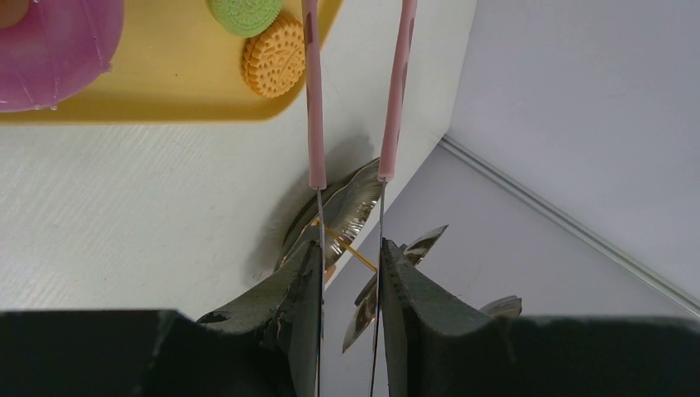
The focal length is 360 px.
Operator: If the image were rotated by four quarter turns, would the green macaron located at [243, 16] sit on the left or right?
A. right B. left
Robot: B.
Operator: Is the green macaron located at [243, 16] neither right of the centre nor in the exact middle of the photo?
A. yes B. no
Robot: A.
